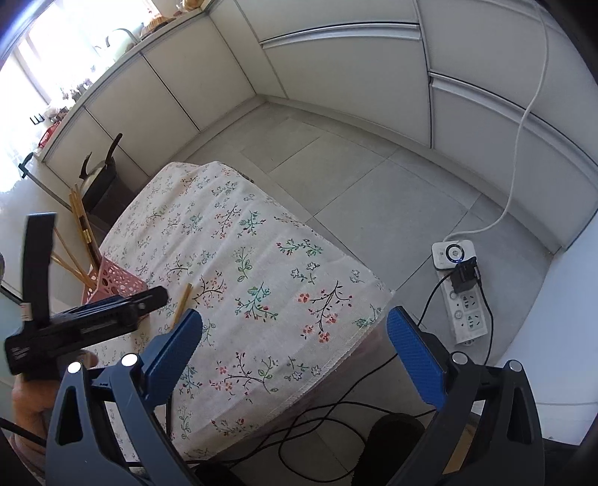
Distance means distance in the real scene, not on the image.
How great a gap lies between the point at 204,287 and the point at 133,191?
1256 millimetres

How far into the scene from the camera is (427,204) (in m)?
0.510

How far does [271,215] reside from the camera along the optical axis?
304 millimetres

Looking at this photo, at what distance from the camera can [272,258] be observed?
263 millimetres

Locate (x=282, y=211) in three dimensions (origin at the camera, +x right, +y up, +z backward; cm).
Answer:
(-1.8, 5.0, -31.9)

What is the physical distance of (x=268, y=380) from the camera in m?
0.192

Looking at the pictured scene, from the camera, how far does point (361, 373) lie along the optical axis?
387 millimetres

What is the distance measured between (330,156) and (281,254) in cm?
58.5

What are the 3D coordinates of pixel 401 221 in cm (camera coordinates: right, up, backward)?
(25.7, 6.2, -51.9)

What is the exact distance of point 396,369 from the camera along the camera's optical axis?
36.4 centimetres

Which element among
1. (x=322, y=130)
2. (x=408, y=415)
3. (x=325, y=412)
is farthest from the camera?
(x=322, y=130)

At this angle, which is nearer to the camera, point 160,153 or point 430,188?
point 430,188

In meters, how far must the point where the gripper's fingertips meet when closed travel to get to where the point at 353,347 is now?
0.091

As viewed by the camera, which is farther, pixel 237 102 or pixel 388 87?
pixel 237 102

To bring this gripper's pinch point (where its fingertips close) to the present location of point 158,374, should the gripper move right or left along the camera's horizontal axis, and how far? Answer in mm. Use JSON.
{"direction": "left", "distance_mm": 52}

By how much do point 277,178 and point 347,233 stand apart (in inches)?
13.89

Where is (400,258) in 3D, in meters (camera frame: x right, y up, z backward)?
(0.234, -0.025, -0.476)

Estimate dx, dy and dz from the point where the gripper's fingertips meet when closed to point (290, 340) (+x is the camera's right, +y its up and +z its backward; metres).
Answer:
(-0.006, -0.052, -0.078)

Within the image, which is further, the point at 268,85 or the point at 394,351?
the point at 268,85

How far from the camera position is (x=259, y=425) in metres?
0.179

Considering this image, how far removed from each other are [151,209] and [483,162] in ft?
2.495

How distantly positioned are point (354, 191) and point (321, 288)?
0.461 m

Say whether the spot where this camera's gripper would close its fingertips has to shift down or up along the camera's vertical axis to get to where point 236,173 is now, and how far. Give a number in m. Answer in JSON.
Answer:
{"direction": "up", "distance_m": 0.174}

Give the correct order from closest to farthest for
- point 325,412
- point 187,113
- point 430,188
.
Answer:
point 325,412 < point 430,188 < point 187,113

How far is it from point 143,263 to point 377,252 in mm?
503

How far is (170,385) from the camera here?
0.228ft

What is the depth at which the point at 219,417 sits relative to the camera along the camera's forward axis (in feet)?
0.603
